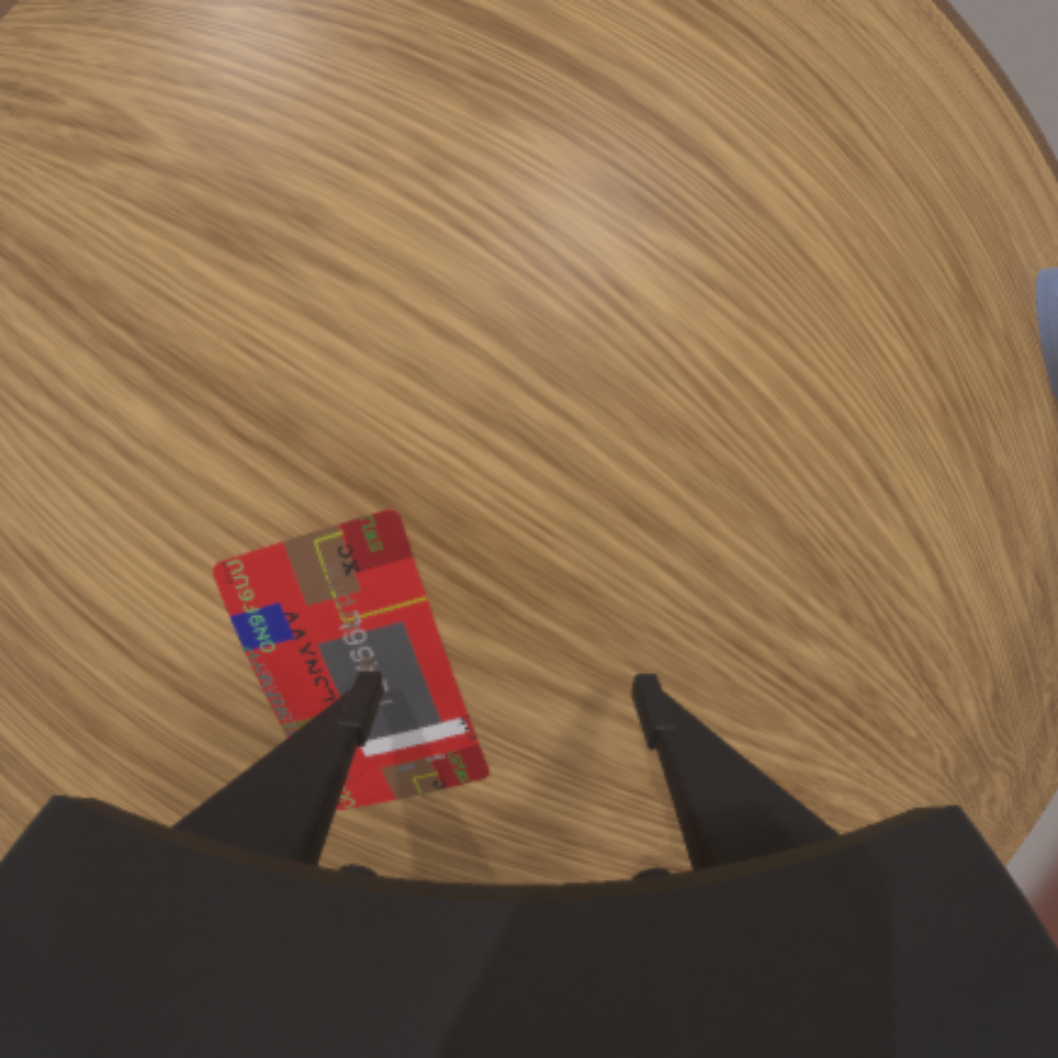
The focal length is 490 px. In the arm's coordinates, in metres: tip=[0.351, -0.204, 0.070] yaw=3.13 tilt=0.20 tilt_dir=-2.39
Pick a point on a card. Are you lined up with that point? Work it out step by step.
Card: at (349, 626)
Going straight down, the gripper lands at: (501, 665)
Gap right in the image ≈ -0.040 m
Gap up in the image ≈ 0.014 m
Image right, in the arm's axes = (cos(yaw), sin(yaw)) = (cos(3.13), sin(3.13)) = (-1.000, 0.012)
Image up, in the arm's axes = (-sin(yaw), cos(yaw)) = (-0.012, -1.000)
Move = gap right · image right + gap up · image up = -0.040 · (-1.000, 0.012) + 0.014 · (-0.012, -1.000) = (0.040, -0.014) m
New position = tip + move = (0.351, -0.204) + (0.040, -0.014) = (0.391, -0.218) m
Length of the move = √(0.040² + (-0.014)²) = 0.042 m
Lined up (within 0.02 m)? 0.042 ≥ 0.02, so no
